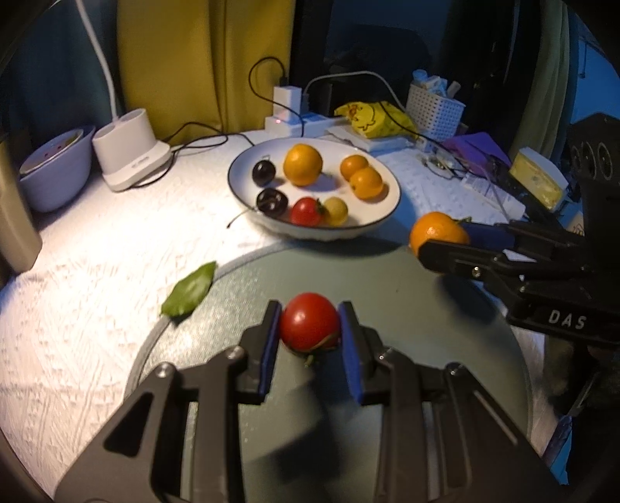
Suppose someone exchanges the positions of the green leaf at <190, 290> and the red tomato at <309, 318>; where would the red tomato at <309, 318> sit relative to the green leaf in the photo, left or right?
Answer:
Left
Between the claim that the green leaf is further left than the red tomato at <309, 318> and the claim that the red tomato at <309, 318> is further left than the green leaf, which is mistaken, the first claim or the second claim?
Answer:
The second claim
Switching sharp focus from the green leaf to the red tomato at <309, 318>, should the focus distance move nearer or farther?
Answer:
Nearer
Adding atmospheric haze in post, where far objects fade toward gray, which of the green leaf or the red tomato at <309, 318> would keep more of its original color?
Answer:
The red tomato
